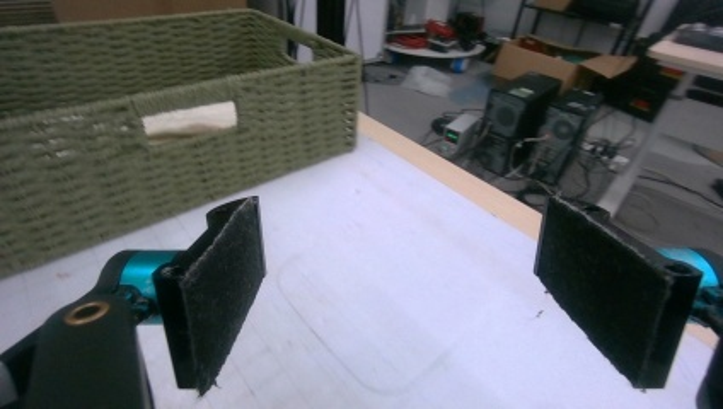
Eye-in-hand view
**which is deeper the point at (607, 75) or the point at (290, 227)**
the point at (607, 75)

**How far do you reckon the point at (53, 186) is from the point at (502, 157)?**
161.7 centimetres

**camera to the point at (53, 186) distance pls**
28.2 centimetres

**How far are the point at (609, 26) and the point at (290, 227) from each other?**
290.3 centimetres

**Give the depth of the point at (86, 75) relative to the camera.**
46.6 centimetres

